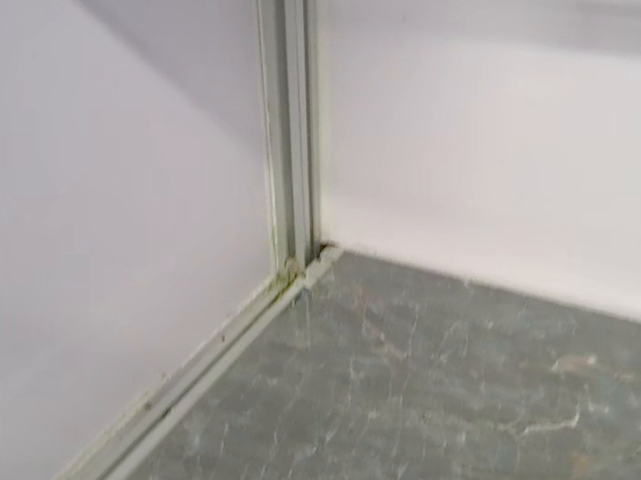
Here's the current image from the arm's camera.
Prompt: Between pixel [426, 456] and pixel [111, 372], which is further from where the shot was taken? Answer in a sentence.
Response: Between pixel [111, 372] and pixel [426, 456], the greater distance from the camera belongs to pixel [111, 372].

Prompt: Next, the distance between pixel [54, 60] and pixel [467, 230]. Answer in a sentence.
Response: The direct distance between pixel [54, 60] and pixel [467, 230] works out to 32.3 cm.

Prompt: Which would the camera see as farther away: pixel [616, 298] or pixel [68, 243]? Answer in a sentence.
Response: Of pixel [616, 298] and pixel [68, 243], the one sitting further away is pixel [616, 298].

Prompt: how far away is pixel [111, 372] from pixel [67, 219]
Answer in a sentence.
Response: Going straight from pixel [67, 219] to pixel [111, 372] covers 9.7 cm.

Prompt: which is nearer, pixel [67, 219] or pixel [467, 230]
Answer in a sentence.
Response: Of pixel [67, 219] and pixel [467, 230], the shallower in depth is pixel [67, 219].

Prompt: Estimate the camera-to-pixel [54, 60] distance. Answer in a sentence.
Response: The z-distance from the camera to pixel [54, 60] is 33.0 cm.

